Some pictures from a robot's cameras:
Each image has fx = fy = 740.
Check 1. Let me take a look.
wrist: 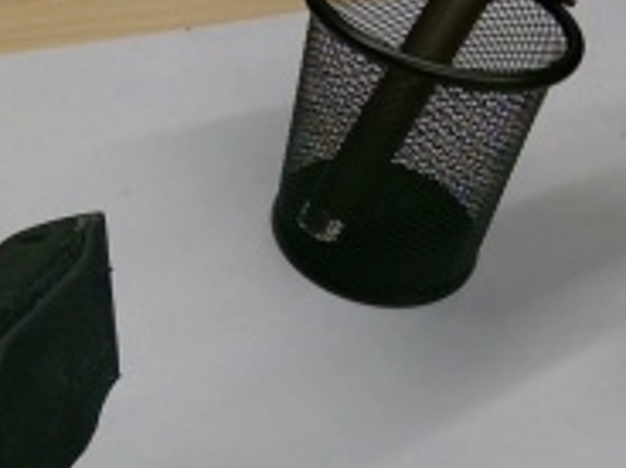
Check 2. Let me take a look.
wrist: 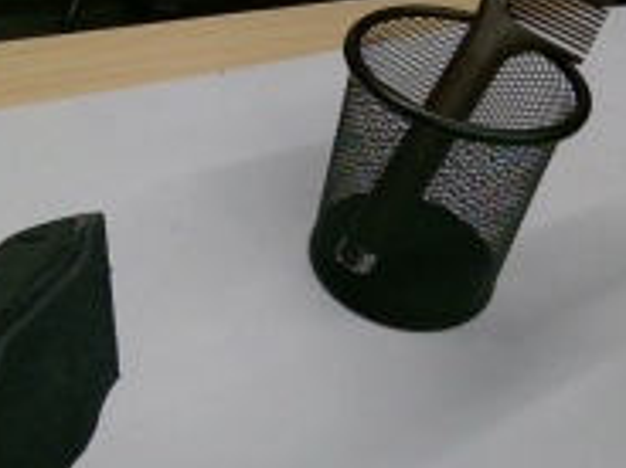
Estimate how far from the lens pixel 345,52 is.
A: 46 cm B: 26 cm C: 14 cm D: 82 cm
B
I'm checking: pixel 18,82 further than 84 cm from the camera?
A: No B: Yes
A
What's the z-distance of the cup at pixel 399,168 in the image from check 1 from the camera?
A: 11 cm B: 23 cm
B
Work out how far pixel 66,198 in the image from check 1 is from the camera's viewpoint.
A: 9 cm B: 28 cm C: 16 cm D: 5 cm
B
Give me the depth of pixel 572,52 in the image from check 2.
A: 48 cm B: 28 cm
B
